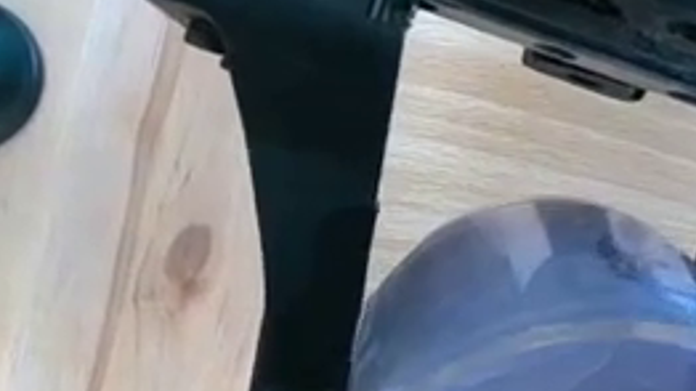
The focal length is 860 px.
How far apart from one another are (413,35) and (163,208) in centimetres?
18.2

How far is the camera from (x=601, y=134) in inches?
9.53

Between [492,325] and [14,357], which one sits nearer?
[492,325]

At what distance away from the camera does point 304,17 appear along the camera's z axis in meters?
0.096

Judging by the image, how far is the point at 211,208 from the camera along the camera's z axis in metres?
0.393

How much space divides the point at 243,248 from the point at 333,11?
300mm

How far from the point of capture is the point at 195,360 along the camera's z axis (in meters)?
0.384

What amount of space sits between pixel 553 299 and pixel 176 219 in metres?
0.328

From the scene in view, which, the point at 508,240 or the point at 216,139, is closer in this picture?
the point at 508,240

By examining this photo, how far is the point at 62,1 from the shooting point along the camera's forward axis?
1.344 ft

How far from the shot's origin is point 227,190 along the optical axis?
15.50 inches

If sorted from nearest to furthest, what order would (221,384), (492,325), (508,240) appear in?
(492,325), (508,240), (221,384)

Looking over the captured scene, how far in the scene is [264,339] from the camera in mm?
112

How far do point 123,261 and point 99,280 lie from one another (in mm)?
13

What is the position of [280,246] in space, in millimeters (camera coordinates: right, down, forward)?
(-8, 6, 110)

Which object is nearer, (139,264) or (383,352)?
(383,352)

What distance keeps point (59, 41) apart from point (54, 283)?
0.350 feet

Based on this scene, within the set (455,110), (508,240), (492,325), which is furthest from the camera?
(455,110)

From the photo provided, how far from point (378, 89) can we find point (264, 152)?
0.70 inches

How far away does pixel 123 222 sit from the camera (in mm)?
394

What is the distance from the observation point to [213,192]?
39.4 cm

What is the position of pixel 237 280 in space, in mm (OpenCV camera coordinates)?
(-46, 38, 388)

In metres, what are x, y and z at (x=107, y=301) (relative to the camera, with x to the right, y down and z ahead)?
(-0.101, 0.046, 0.389)
